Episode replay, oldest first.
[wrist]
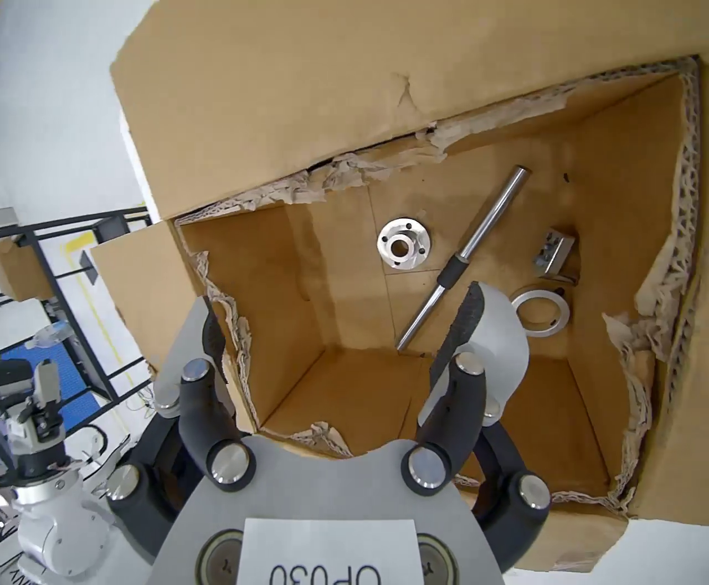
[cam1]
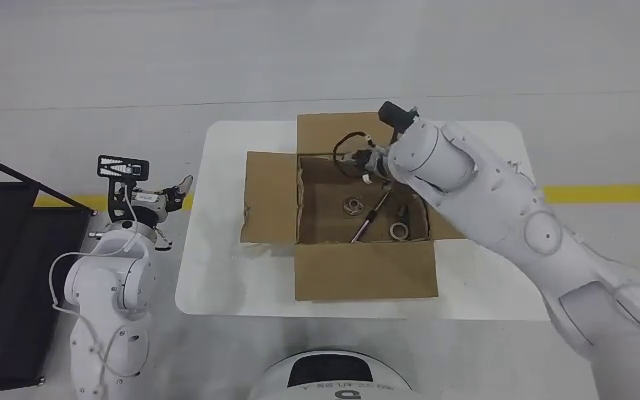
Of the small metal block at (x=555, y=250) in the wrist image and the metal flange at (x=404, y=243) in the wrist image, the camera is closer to the small metal block.
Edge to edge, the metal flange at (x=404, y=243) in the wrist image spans 5.7 cm.
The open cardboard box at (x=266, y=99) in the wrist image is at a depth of 13.7 cm.
